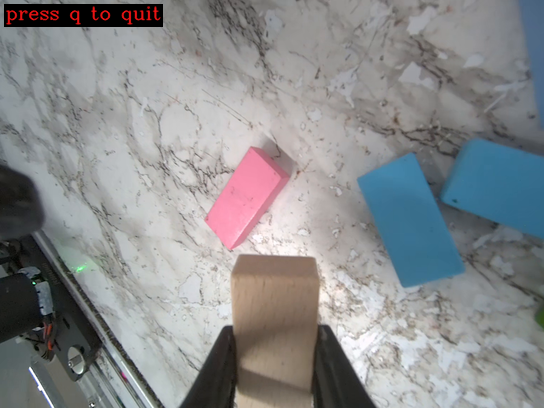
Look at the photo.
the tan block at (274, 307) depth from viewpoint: 7.8cm
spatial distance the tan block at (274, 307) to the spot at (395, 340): 10.3cm
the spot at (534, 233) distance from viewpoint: 10.0cm
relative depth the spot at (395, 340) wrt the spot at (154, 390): -9.5cm
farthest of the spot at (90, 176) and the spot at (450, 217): the spot at (90, 176)
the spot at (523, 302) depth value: 11.5cm
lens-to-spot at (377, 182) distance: 12.2cm
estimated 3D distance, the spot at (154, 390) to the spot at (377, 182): 27.4cm
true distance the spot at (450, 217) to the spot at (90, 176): 30.2cm
